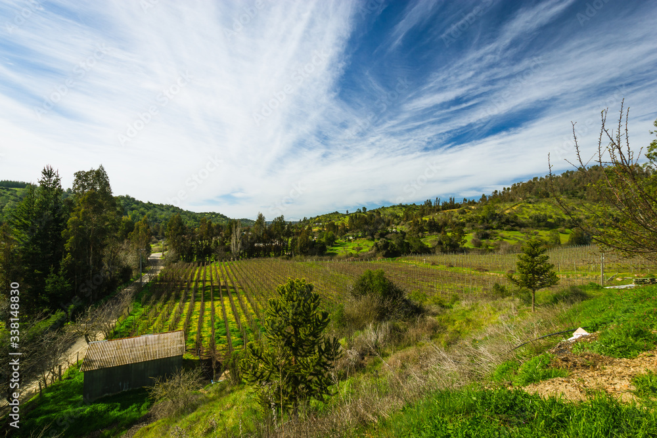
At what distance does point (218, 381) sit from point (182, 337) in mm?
4354

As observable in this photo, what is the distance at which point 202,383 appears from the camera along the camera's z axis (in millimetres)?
16656

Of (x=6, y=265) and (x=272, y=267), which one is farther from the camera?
(x=272, y=267)

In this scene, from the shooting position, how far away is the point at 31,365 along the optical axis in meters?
14.6

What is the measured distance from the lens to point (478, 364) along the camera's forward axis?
275 inches

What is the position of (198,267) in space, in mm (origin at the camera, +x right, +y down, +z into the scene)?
(-31269, 11657, 61000)

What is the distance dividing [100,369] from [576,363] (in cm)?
2317

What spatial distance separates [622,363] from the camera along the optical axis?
4.93 metres

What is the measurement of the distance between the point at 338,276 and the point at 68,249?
34.1m

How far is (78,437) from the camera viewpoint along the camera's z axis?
13070 millimetres

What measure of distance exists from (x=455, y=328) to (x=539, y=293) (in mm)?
9001

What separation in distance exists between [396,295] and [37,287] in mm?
35443

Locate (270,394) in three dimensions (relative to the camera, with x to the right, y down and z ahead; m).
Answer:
(-1.49, 4.48, 6.50)

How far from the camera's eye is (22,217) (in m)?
26.6

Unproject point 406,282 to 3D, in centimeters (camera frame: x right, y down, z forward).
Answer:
(1099, 899, 3591)

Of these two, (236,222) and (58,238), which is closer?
(58,238)

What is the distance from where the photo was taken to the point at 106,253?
3697 centimetres

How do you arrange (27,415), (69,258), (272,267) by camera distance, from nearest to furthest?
(27,415), (69,258), (272,267)

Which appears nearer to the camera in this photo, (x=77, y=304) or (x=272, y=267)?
(x=77, y=304)

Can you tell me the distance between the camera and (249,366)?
9.84m

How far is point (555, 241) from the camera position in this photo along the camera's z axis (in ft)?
229

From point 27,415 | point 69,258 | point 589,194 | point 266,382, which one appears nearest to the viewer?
point 589,194

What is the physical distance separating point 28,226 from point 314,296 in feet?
113
